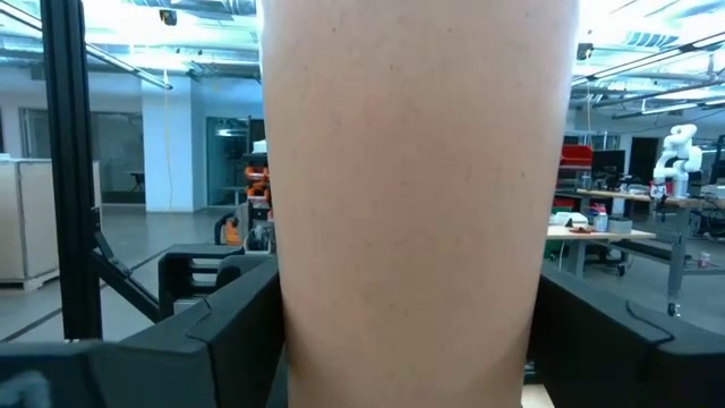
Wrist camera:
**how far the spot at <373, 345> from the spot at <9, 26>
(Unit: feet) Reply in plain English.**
Somewhere around 19.5 feet.

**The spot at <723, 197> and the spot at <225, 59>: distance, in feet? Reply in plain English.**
Straight line: 19.1 feet.

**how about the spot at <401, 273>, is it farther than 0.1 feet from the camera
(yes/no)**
Yes

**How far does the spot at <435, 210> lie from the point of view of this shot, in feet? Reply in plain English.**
It's roughly 0.2 feet from the lens.

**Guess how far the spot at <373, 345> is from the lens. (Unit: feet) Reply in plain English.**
The spot at <373, 345> sits about 0.2 feet away.

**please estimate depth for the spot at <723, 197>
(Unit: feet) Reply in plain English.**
Approximately 10.3 feet.

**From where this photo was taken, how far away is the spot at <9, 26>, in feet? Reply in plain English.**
I'd estimate 13.3 feet.

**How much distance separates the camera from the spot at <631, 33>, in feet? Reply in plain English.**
It's about 14.0 feet away.

